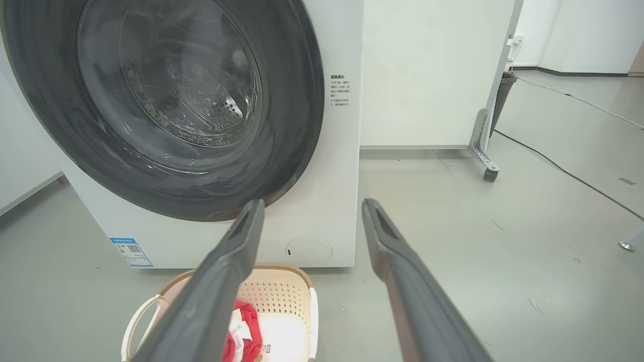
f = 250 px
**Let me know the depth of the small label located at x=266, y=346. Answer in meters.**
0.498

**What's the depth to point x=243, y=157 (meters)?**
0.449

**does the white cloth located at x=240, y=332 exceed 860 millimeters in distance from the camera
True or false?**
false

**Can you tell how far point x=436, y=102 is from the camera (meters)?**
0.968

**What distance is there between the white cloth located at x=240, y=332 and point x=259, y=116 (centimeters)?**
39.1

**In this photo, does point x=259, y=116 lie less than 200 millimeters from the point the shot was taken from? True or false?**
false

